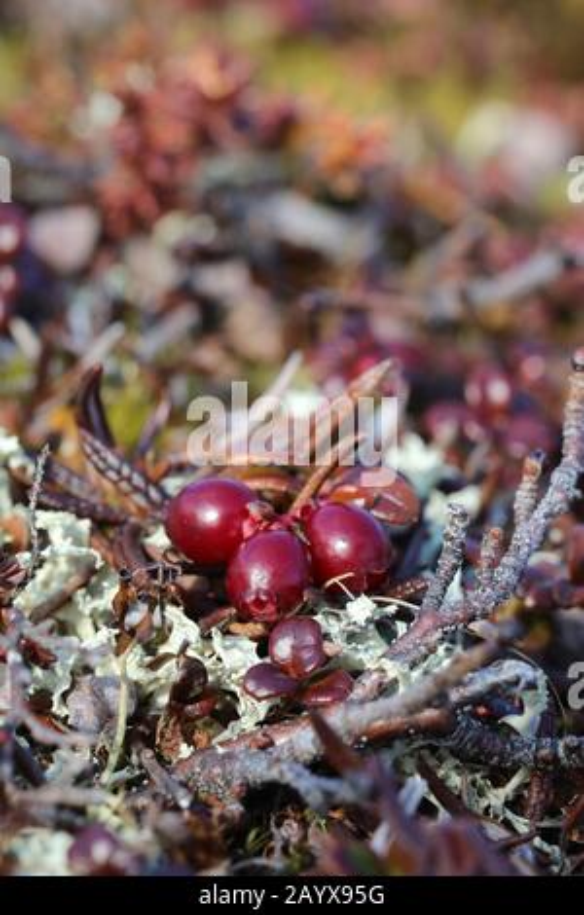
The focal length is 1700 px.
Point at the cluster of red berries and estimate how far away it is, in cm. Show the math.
Location: (275, 548)
Edge pixels: (166, 526), (388, 567)
Size in pixels = √((388 − 166)² + (567 − 526)²) = 226 px
Real size ≈ 2.0 cm
Distance = focal length × real size ÷ size in pixels = 1700 × 2.0 ÷ 226 = 15.0 cm
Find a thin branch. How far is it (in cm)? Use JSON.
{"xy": [448, 557], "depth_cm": 14.6}
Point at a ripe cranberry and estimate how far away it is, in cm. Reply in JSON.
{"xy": [209, 520], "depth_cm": 15.3}
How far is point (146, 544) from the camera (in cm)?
16.3
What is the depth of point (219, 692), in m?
0.150
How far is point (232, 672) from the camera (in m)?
0.150
